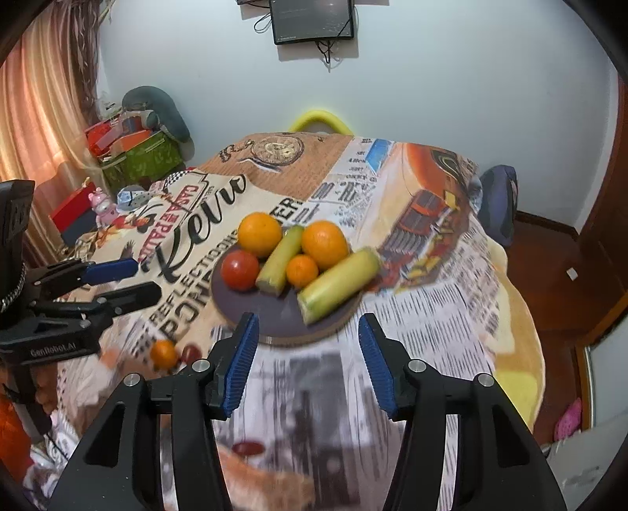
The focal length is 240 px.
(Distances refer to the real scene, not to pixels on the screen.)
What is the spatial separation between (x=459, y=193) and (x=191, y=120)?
1588mm

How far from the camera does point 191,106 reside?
3.959ft

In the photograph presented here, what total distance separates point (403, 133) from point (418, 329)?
1212mm

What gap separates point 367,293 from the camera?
29.0cm

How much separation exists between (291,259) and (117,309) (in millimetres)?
201

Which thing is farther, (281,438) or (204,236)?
(204,236)

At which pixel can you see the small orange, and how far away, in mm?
[302, 271], 273 mm

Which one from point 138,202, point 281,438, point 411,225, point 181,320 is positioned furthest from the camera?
point 138,202

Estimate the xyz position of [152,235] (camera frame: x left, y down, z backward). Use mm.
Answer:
(292, -47, -392)

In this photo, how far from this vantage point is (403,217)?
373 millimetres

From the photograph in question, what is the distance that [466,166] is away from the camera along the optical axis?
20.22 inches

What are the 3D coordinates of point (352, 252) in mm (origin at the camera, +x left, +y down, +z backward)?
(-59, -10, -313)

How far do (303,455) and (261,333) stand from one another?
0.13 meters

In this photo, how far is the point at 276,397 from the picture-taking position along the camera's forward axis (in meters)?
0.21

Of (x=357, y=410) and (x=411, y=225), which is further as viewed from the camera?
(x=411, y=225)

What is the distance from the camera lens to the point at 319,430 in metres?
0.19

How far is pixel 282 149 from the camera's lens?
560 mm

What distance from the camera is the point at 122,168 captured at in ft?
3.63
